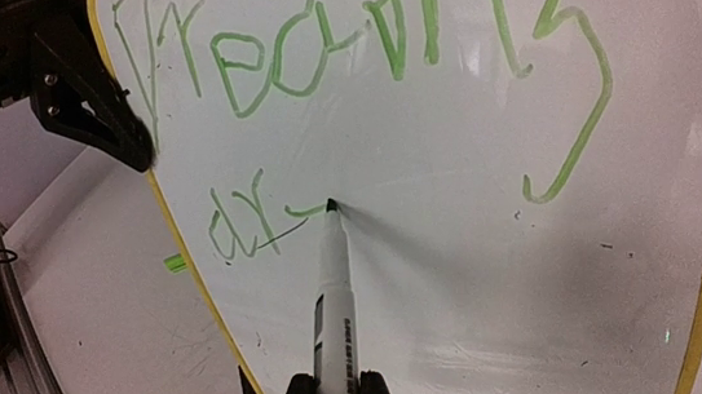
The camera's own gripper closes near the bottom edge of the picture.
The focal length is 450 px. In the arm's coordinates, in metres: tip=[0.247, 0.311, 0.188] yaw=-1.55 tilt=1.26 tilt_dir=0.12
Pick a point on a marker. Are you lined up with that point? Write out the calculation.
Marker: pixel (336, 348)
Spot straight below the gripper: (349, 389)
Gap right in the picture ≈ 0.000 m
Gap up in the picture ≈ 0.007 m
Picture right, in the arm's axes = (cos(yaw), sin(yaw)) = (cos(-1.55), sin(-1.55)) = (0.021, -1.000)
Picture up, in the arm's axes = (-sin(yaw), cos(yaw)) = (1.000, 0.021)
Move = gap right * picture right + gap up * picture up = 0.000 * (0.021, -1.000) + 0.007 * (1.000, 0.021) = (0.007, 0.000) m
Target = tip + move = (0.247, 0.311) + (0.007, 0.000) = (0.254, 0.311) m
Length of the move = sqrt(0.007^2 + 0.000^2) = 0.007 m
Lined up (within 0.02 m)? 0.007 < 0.02, so yes
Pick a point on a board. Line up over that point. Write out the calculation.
Board: pixel (480, 51)
Spot straight below the gripper: (349, 389)
Gap right in the picture ≈ 0.046 m
Gap up in the picture ≈ 0.055 m
Picture right, in the arm's axes = (cos(yaw), sin(yaw)) = (cos(-1.55), sin(-1.55)) = (0.021, -1.000)
Picture up, in the arm's axes = (-sin(yaw), cos(yaw)) = (1.000, 0.021)
Move = gap right * picture right + gap up * picture up = 0.046 * (0.021, -1.000) + 0.055 * (1.000, 0.021) = (0.056, -0.045) m
Target = tip + move = (0.247, 0.311) + (0.056, -0.045) = (0.303, 0.266) m
Length of the move = sqrt(0.056^2 + (-0.045)^2) = 0.072 m
Lined up already (within 0.02 m)? 0.072 >= 0.02, so no
